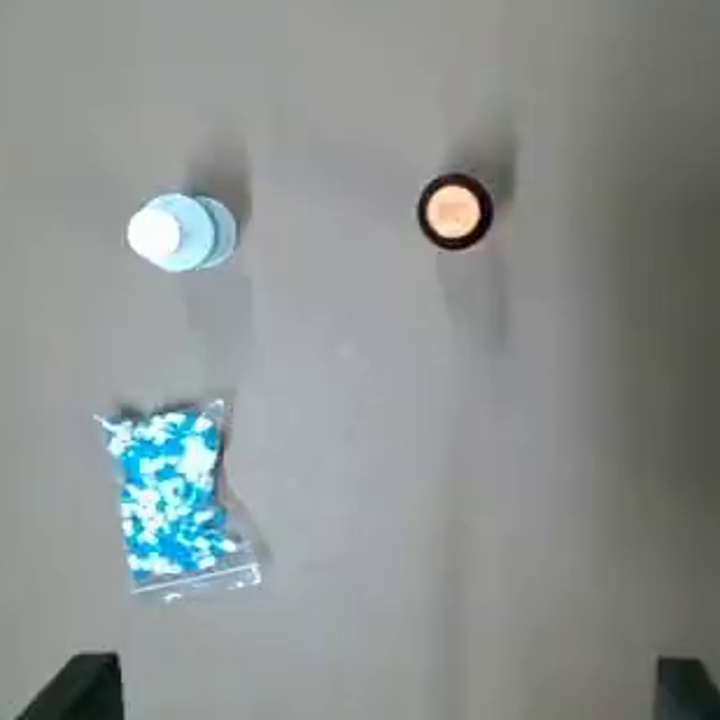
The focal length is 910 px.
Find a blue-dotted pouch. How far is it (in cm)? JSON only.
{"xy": [187, 541], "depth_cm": 63.0}
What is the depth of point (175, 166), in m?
0.596
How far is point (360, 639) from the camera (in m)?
0.649
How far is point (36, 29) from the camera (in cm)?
58.3
